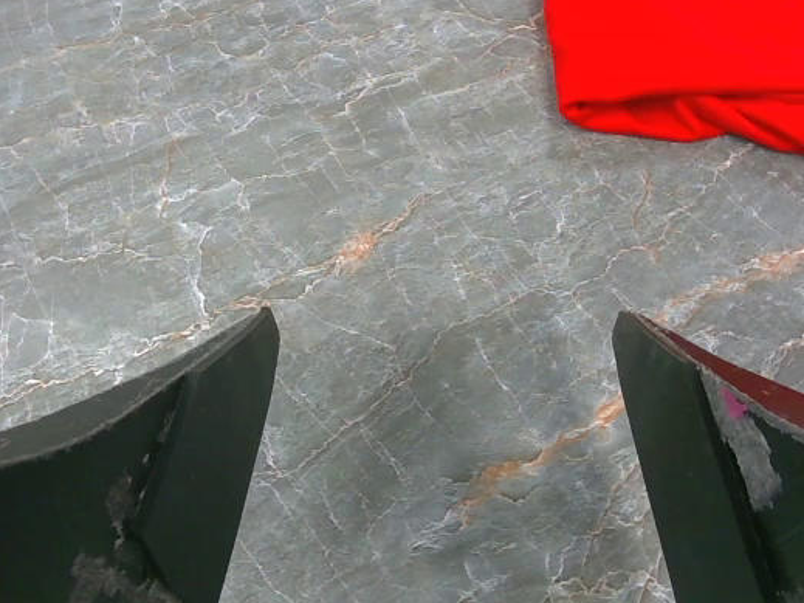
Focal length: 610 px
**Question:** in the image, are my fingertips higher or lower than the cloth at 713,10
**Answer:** lower

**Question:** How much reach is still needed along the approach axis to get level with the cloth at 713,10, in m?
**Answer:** about 0.177 metres

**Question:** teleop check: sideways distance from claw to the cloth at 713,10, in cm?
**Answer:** right: 12.1 centimetres

